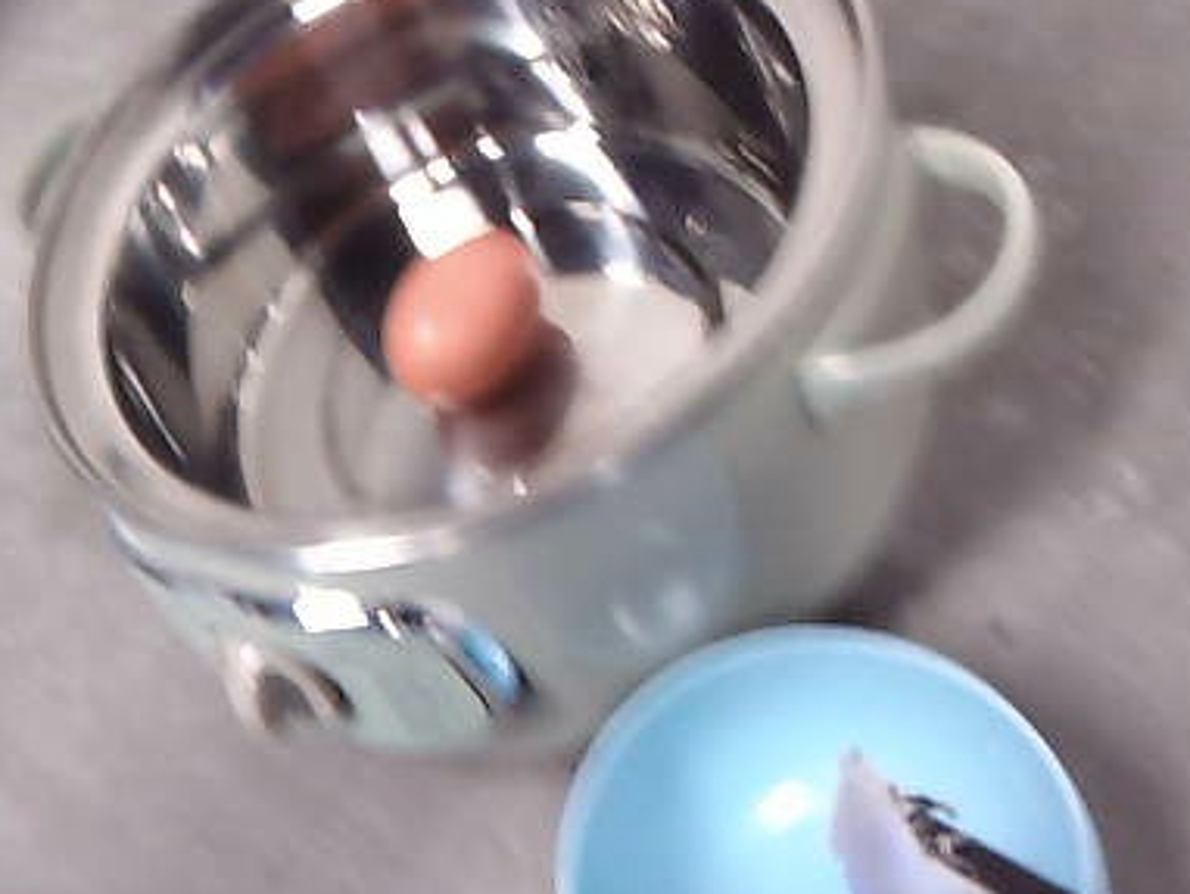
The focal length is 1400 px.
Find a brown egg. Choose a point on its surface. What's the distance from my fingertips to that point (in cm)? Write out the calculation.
Where the fingertips would meet: at (413, 820), depth ~ 13.4 cm
Brown egg: at (462, 322), depth ~ 40.7 cm
Forward = object depth - fingertip depth = 40.7 - 13.4 = 27.3 cm
Right of the fingertips ~ 1.4 cm
Down from the fingertips ~ -9.2 cm
Distance = sqrt(forward**2 + right**2 + down**2) = sqrt(27.3**2 + 1.4**2 + (-9.2)**2) = 28.8 cm
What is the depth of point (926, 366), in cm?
31.3
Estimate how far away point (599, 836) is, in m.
0.356
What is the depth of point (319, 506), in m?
0.454
